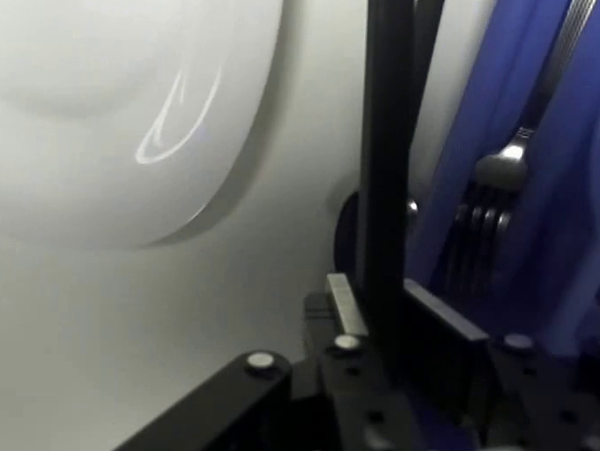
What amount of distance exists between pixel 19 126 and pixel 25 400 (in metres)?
0.180

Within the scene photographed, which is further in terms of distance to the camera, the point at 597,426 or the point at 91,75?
the point at 91,75

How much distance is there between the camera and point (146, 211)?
0.288 m

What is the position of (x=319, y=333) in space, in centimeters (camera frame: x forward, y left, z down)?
(13.5, -0.4, 2.4)

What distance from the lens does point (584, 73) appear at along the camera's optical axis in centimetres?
26.3

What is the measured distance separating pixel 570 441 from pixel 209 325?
0.847 feet

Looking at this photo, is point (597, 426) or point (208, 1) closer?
point (597, 426)

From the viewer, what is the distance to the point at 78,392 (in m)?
0.359

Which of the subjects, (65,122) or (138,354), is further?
(138,354)

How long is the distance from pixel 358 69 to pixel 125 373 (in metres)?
0.218

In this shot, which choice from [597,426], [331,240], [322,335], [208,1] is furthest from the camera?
[331,240]

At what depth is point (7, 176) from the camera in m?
0.291

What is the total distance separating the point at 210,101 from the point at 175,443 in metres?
0.184

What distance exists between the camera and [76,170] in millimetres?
292

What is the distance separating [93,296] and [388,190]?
0.230 metres

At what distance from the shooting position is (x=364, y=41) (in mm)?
264

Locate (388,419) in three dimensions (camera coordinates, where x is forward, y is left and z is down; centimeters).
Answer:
(9.7, -1.4, 3.1)

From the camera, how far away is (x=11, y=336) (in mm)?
345

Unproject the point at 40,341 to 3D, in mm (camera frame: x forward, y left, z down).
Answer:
(344, 153, 68)

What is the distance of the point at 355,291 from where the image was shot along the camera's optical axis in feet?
0.527

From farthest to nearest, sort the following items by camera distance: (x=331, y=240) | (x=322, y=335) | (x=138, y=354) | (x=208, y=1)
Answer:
(x=138, y=354)
(x=331, y=240)
(x=208, y=1)
(x=322, y=335)

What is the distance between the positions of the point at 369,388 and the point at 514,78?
0.190m

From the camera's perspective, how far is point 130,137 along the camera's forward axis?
28.3 centimetres
